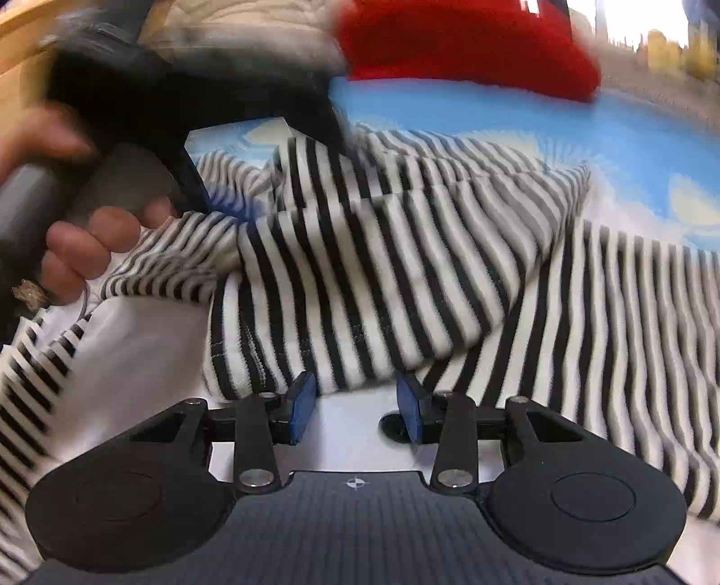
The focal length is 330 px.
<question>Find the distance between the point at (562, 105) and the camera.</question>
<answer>49.8 centimetres</answer>
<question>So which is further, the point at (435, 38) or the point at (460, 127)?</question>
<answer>The point at (435, 38)</answer>
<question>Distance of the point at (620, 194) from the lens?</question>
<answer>26.1 centimetres</answer>
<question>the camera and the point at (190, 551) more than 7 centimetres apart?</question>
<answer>No</answer>
